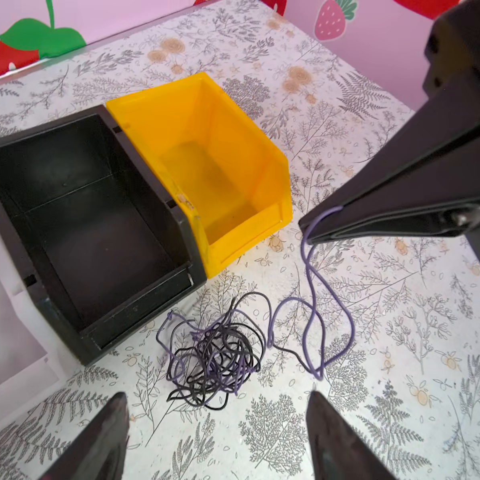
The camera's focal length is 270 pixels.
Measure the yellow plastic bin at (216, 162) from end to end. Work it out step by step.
Actual span ≈ 18.0 cm
Edges: (167, 84), (260, 241)
Span in pixels = √((260 − 167)² + (241 − 84)²) = 182 px
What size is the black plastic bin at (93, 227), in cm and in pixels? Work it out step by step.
Actual span ≈ 18.0 cm
Edges: (20, 132), (151, 317)
Span in pixels = √((151 − 20)² + (317 − 132)²) = 227 px
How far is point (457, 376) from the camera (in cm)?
28.0
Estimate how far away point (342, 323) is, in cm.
28.3
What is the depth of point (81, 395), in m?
0.221
